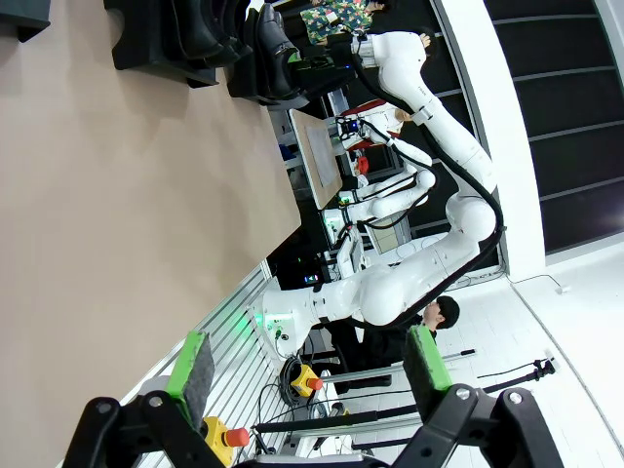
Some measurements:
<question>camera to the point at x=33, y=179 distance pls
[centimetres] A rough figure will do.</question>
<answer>Somewhere near 27 centimetres.</answer>
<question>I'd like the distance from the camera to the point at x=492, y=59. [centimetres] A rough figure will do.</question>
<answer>Maybe 356 centimetres.</answer>
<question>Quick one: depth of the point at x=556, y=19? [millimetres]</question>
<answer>I'd say 3020 millimetres.</answer>
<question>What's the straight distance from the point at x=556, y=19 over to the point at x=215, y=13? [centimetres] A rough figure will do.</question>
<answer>approx 476 centimetres</answer>
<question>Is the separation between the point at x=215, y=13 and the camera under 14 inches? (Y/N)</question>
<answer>N</answer>
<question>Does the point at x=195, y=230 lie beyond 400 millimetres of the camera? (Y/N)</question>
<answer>Y</answer>
